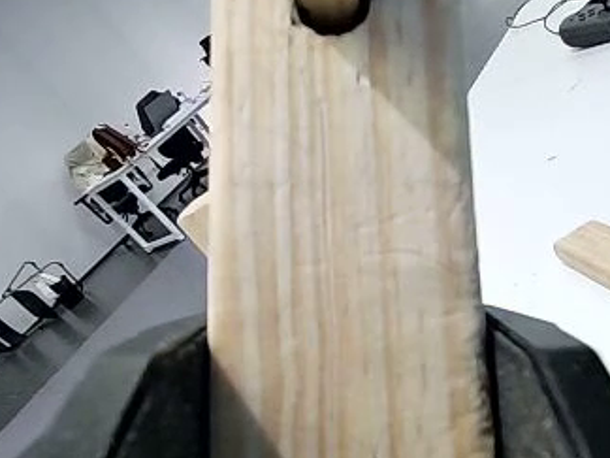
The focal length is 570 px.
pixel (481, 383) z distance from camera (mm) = 77
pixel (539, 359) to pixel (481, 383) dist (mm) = 11
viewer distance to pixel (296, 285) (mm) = 86
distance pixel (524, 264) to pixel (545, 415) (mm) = 337
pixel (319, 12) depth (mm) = 93
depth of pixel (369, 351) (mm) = 81
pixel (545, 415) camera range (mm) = 63
